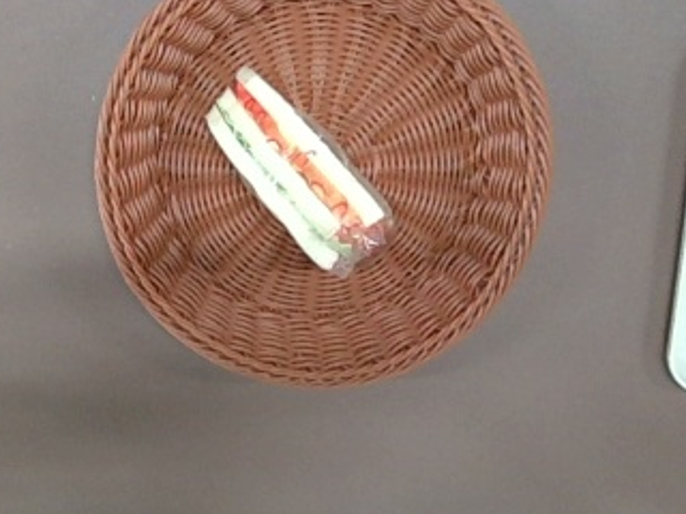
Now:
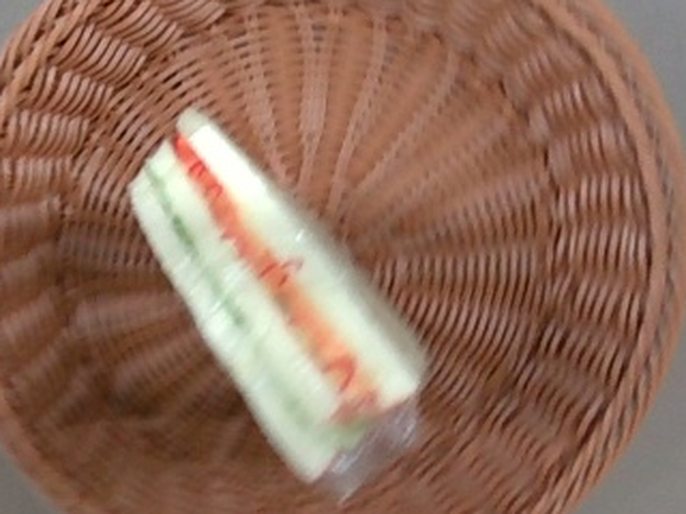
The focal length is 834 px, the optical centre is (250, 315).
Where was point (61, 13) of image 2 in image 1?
[169, 11]
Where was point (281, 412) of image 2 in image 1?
[307, 234]
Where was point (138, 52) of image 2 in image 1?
[209, 33]
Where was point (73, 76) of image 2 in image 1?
[172, 48]
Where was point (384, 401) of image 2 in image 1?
[366, 223]
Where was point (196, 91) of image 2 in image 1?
[245, 56]
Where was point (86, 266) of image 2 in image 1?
[176, 171]
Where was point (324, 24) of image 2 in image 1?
[324, 12]
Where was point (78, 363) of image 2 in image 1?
[172, 234]
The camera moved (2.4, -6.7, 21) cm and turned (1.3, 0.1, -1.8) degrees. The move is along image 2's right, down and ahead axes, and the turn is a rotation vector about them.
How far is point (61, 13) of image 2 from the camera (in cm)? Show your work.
In image 1: (169, 11)
Lens distortion: small
Without the rotation = (169, 11) rotated by (-1.3, -0.1, 1.8) degrees = (177, 30)
Parallax in x = 177 − 61 = 116 px
Pixels from centre = 177 − 250 = -73 px
Depth = (focal length × move right − pixels from centre × move ahead) / parallax = (834 × 2.4 − (-73) × 21) / 116 = (2001.6 − (-1533)) / 116 = 3534.6 / 116 = 30.5 cm
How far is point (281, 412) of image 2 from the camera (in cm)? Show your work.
In image 1: (307, 234)
Lens distortion: small
Without the rotation = (307, 234) rotated by (-1.3, -0.1, 1.8) degrees = (308, 255)
Parallax in y = 255 − 412 = -157 px
Pixels from centre = 255 − 315 = -60 px
Depth = (focal length × move down − pixels from centre × move ahead) / parallax = (834 × (-6.7) − (-60) × 21) / (-157) = (-5587.8 − (-1260)) / (-157) = -4327.8 / (-157) = 27.6 cm
